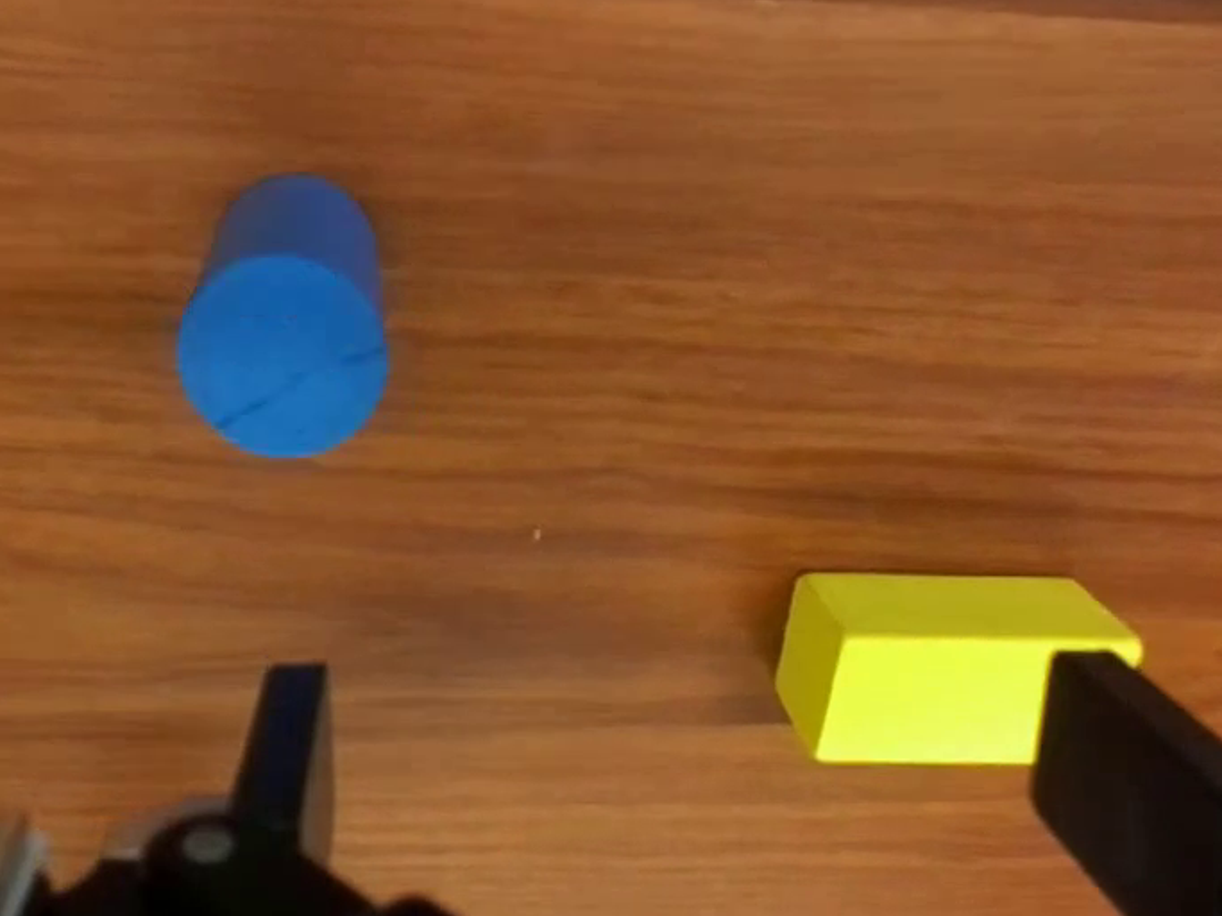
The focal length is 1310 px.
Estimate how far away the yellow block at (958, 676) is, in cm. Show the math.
Actual size ≈ 3.9 cm
Edges: (958, 576), (958, 763)
Size in the image = 763 - 576 = 187 px
Distance from the camera = focal length · actual size / size in the image = 1310 · 3.9 / 187 = 27.3 cm
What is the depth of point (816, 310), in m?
0.253
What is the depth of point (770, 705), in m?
0.293
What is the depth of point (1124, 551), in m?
0.281
